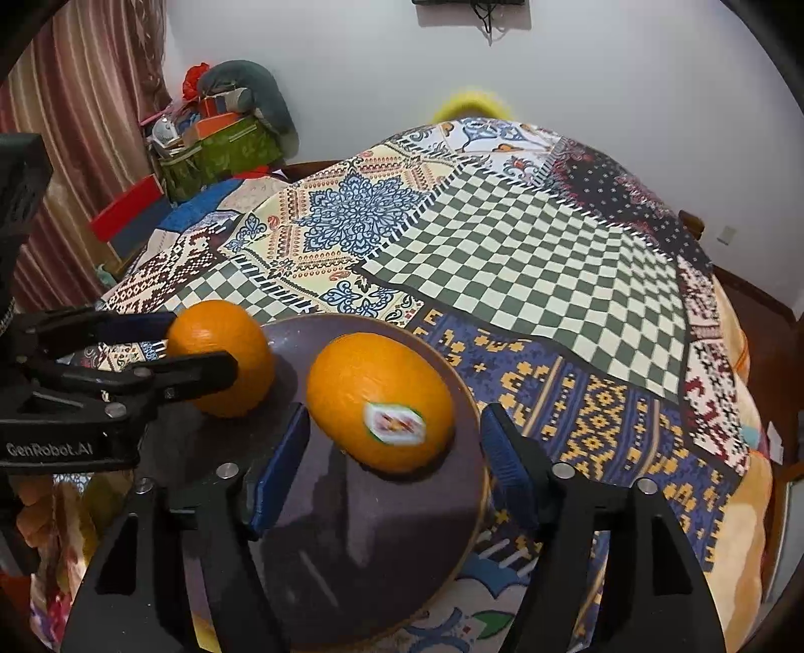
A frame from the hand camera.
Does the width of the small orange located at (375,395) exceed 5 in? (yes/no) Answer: No.
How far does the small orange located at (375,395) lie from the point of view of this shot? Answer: ~4.1 in.
